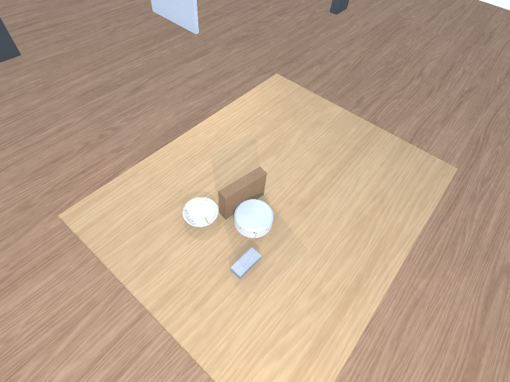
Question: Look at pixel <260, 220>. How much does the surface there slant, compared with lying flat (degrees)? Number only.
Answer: 0

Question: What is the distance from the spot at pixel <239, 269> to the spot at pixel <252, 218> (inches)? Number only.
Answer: 4

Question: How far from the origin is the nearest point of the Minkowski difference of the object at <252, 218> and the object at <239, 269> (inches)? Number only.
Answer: 1

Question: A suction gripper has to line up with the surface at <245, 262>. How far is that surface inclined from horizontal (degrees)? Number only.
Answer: 0

